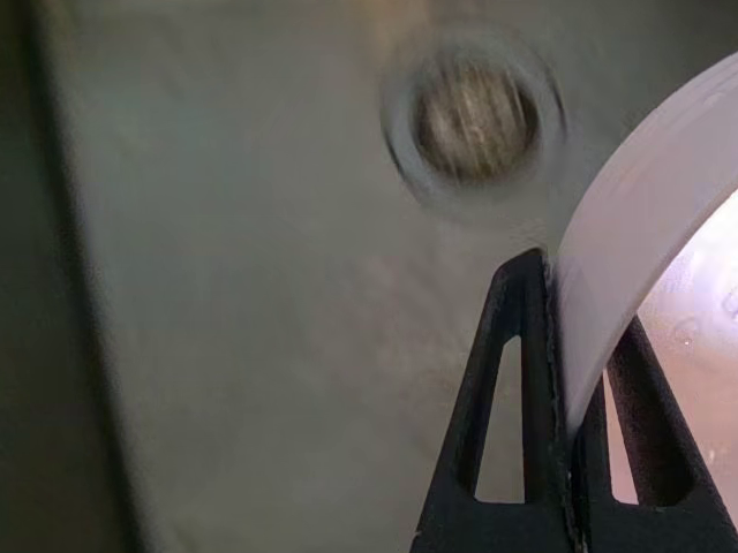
The estimated width of the drain at (469, 113) is 0.12 m.
